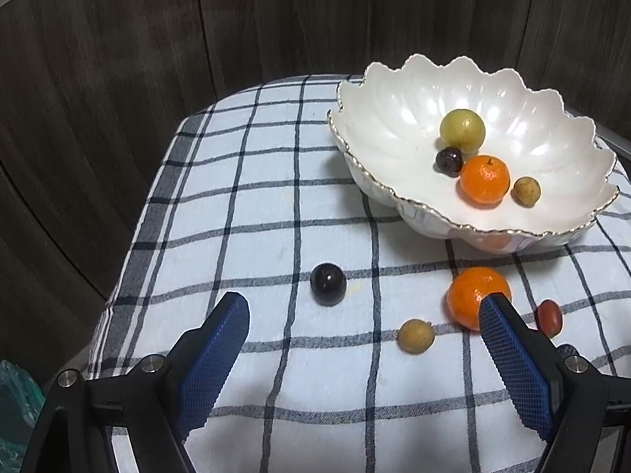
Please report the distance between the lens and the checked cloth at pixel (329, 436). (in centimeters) 15.9 centimeters
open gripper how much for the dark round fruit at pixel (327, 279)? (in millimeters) 24 millimeters
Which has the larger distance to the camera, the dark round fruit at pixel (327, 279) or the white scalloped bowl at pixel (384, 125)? the white scalloped bowl
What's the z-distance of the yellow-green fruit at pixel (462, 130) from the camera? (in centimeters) 30.9 centimeters
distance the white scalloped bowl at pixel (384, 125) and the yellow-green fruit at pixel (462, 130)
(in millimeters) 88 millimeters
